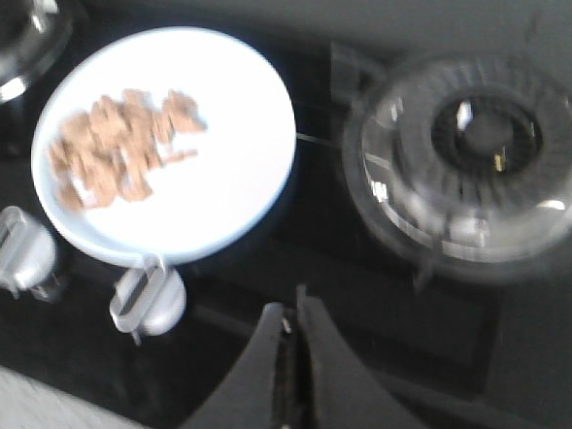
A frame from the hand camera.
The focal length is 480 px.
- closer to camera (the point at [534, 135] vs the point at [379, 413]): The point at [379, 413].
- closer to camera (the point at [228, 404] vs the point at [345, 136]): The point at [228, 404].
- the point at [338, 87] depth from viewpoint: 33 centimetres.
